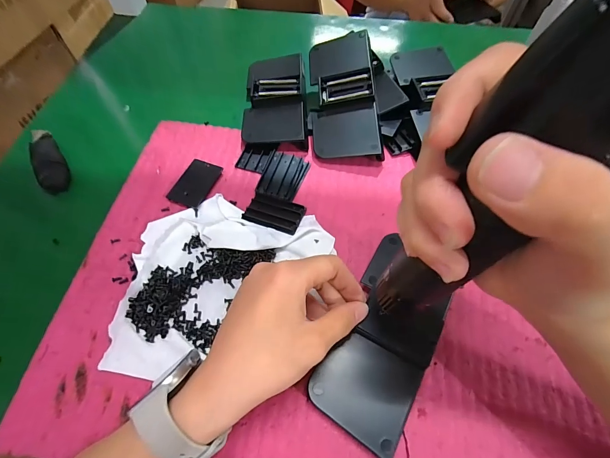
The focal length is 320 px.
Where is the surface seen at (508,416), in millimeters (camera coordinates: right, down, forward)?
(150, 138, 239)

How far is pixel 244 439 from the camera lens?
0.768 ft

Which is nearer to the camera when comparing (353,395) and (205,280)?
(353,395)

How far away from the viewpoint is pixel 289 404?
0.800 feet

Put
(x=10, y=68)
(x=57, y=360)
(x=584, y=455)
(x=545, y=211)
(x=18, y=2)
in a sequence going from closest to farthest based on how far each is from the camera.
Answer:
(x=545, y=211), (x=584, y=455), (x=57, y=360), (x=18, y=2), (x=10, y=68)

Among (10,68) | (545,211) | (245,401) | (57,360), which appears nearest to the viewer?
(545,211)

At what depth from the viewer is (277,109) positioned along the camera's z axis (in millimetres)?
378

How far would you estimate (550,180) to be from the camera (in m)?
0.077

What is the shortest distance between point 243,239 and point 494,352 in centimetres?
22.9

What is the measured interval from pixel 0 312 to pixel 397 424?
0.377 metres

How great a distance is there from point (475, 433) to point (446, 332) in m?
0.071

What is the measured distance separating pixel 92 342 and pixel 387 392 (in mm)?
238

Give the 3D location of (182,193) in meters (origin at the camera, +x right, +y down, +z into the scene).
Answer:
(-0.124, -0.036, 0.330)

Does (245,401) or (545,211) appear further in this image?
(245,401)

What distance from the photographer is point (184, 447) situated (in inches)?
6.99

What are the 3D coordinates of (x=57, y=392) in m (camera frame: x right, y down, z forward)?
(-0.191, 0.126, 0.251)

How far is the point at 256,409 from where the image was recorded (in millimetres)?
242

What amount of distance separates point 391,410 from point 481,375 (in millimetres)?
83

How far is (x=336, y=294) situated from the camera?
245 mm

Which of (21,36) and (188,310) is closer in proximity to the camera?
(188,310)

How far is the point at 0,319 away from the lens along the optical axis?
12.46 inches

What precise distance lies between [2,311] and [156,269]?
172 millimetres

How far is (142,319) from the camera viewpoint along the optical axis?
0.884ft
